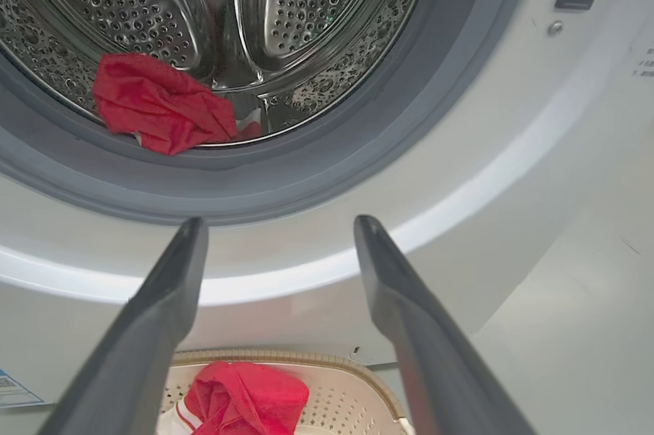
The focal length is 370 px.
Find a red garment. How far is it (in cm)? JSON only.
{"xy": [246, 398], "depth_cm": 31.8}
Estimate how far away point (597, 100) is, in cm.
18.8
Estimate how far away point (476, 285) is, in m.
0.294
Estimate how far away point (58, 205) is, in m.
0.216
